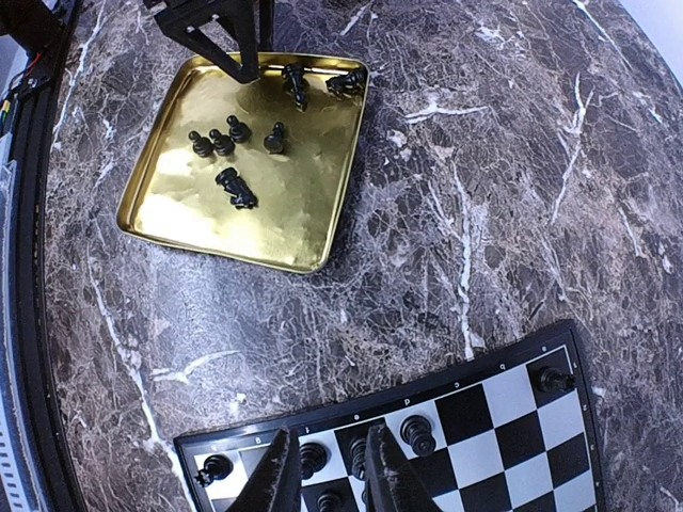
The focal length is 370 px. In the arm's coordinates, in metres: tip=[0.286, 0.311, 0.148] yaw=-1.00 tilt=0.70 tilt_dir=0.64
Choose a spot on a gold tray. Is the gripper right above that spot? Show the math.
Gold tray: at (174, 205)
Where the gripper would land: (346, 389)
Error right in the image ~ -0.130 m
Error up in the image ~ 0.131 m
Image right, in the arm's axes = (cos(yaw), sin(yaw)) = (cos(-1.00), sin(-1.00)) = (0.540, -0.841)
Image up, in the arm's axes = (-sin(yaw), cos(yaw)) = (0.841, 0.540)
Move = error right * image right + error up * image up = -0.130 * (0.540, -0.841) + 0.131 * (0.841, 0.540) = (0.040, 0.180) m
Goal = tip + move = (0.286, 0.311) + (0.040, 0.180) = (0.326, 0.491) m
Length of the move = sqrt(0.040**2 + 0.180**2) = 0.184 m
Lined up (within 0.02 m)? 0.184 >= 0.02, so no
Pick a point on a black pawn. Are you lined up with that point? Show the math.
Black pawn: at (224, 144)
Where the gripper would land: (346, 389)
Error right in the image ~ -0.090 m
Error up in the image ~ 0.177 m
Image right, in the arm's axes = (cos(yaw), sin(yaw)) = (cos(-1.00), sin(-1.00)) = (0.540, -0.841)
Image up, in the arm's axes = (-sin(yaw), cos(yaw)) = (0.841, 0.540)
Move = error right * image right + error up * image up = -0.090 * (0.540, -0.841) + 0.177 * (0.841, 0.540) = (0.100, 0.171) m
Goal = tip + move = (0.286, 0.311) + (0.100, 0.171) = (0.386, 0.482) m
Length of the move = sqrt(0.100**2 + 0.171**2) = 0.198 m
Lined up (within 0.02 m)? 0.198 >= 0.02, so no
